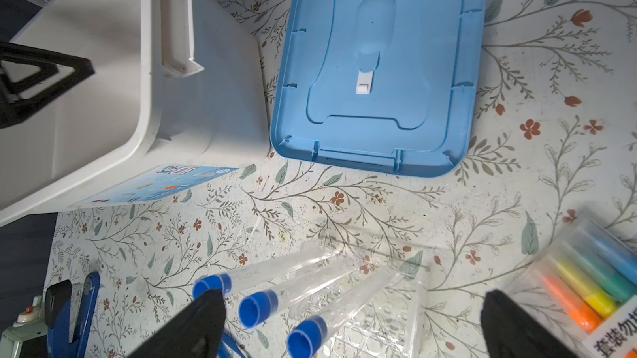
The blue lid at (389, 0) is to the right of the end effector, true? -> yes
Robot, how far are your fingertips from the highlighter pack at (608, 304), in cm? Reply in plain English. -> Measured from the fingertips, the highlighter pack at (608, 304) is 22.3 centimeters away.
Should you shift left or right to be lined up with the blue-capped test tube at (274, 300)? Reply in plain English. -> With respect to the fingers, the blue-capped test tube at (274, 300) is located on the left.
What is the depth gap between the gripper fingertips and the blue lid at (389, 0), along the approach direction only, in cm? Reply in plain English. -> Along the gripper's pointing direction, the blue lid at (389, 0) lies ahead of the fingertips by 30.3 centimeters.
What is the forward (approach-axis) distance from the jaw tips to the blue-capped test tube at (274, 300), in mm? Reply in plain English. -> To be level with the blue-capped test tube at (274, 300), the gripper must still advance 44 millimeters.
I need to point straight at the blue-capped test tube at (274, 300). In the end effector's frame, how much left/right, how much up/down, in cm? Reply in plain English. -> Aligning the claw with the blue-capped test tube at (274, 300) in gripper coordinates takes 4.6 centimeters to the left and 5.8 centimeters down.
